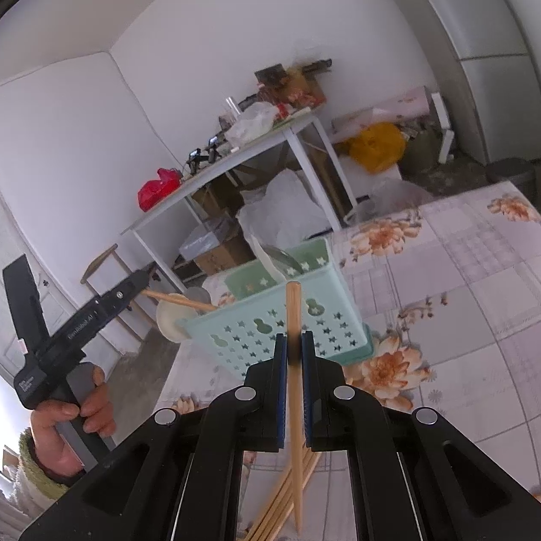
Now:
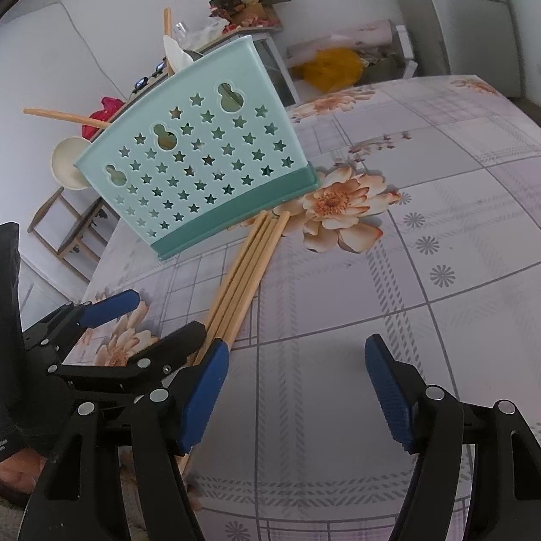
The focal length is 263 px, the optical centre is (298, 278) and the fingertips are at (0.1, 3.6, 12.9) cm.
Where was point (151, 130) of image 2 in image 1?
[252, 321]
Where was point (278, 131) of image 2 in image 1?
[348, 326]
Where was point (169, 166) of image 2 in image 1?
[264, 342]
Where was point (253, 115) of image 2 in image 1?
[331, 318]
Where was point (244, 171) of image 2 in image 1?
[321, 348]
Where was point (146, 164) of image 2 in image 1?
[246, 338]
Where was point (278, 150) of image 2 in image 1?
[347, 337]
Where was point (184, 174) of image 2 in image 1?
[275, 347]
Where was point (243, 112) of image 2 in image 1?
[323, 316]
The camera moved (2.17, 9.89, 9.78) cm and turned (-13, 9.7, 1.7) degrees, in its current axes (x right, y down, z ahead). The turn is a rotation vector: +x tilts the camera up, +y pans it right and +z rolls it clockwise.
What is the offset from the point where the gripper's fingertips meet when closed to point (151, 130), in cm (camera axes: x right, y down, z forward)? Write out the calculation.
In image 1: (252, 321)
Lens distortion: too large to triangulate
Depth ≈ 15.3 cm
Right of the camera ≈ -11.2 cm
Down from the camera ≈ -11.3 cm
Offset = (right, down, depth) − fingertips = (-11.2, -11.3, 15.3) − (0.1, 3.6, 12.9) = (-11.3, -14.9, 2.4) cm
If I closed now, would that point be between the fingertips? no
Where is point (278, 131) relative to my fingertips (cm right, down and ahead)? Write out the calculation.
In image 1: (348, 326)
Lens distortion: too large to triangulate
Depth ≈ 17.7 cm
Right of the camera ≈ -1.5 cm
Down from the camera ≈ -11.2 cm
Offset = (right, down, depth) − fingertips = (-1.5, -11.2, 17.7) − (0.1, 3.6, 12.9) = (-1.6, -14.8, 4.8) cm
If I closed now, would that point be between the fingertips? no
